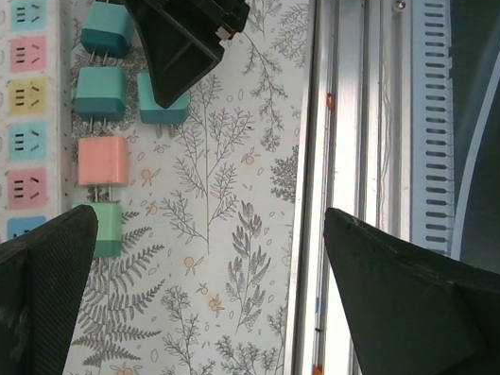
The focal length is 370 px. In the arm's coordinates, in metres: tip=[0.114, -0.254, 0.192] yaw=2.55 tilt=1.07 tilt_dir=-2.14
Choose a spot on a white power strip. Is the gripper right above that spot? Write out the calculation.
White power strip: pixel (23, 164)
Going straight down, the gripper lands at: (220, 231)
Gap right in the image ≈ -0.171 m
Gap up in the image ≈ 0.055 m
Image right, in the arm's axes = (cos(yaw), sin(yaw)) = (cos(2.55), sin(2.55)) = (-0.830, 0.558)
Image up, in the arm's axes = (-sin(yaw), cos(yaw)) = (-0.558, -0.830)
Move = gap right * image right + gap up * image up = -0.171 * (-0.830, 0.558) + 0.055 * (-0.558, -0.830) = (0.111, -0.141) m
Target = tip + move = (0.114, -0.254) + (0.111, -0.141) = (0.225, -0.395) m
Length of the move = sqrt(0.111^2 + (-0.141)^2) = 0.179 m
Lined up (within 0.02 m)? 0.179 >= 0.02, so no
